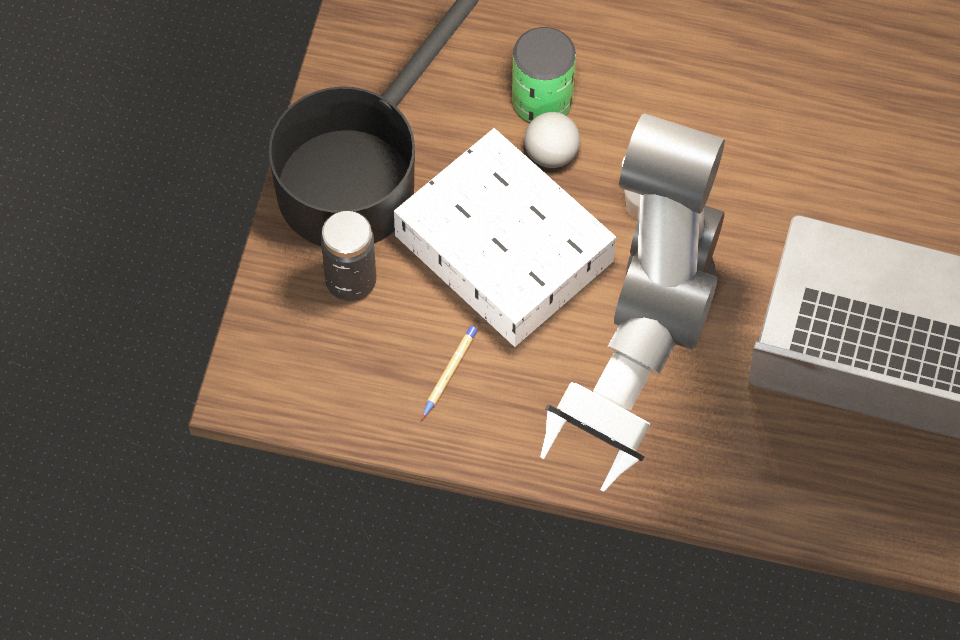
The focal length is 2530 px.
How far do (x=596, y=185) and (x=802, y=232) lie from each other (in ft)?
0.825

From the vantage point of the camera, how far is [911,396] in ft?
8.906

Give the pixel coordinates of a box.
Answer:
(504,236)

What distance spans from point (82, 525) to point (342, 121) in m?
1.044

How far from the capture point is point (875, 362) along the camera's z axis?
2.905 m

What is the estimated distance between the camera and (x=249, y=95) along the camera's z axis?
4150 millimetres

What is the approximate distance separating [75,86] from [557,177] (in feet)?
4.515

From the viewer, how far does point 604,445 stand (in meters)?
2.871

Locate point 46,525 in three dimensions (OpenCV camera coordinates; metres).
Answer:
(-0.654, 0.310, 3.809)

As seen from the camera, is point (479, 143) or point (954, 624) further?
point (954, 624)

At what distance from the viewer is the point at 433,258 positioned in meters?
2.940

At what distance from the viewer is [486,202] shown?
294.1cm

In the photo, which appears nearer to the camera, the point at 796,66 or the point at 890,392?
the point at 890,392

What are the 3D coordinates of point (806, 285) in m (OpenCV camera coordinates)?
(0.381, -0.040, 2.951)

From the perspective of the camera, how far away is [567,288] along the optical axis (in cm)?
292.1

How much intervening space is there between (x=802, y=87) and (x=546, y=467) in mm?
597

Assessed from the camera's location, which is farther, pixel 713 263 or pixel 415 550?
pixel 415 550

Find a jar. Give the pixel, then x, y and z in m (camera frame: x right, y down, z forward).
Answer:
[348, 255], at (-0.148, -0.073, 2.850)

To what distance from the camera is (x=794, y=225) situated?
298.7cm
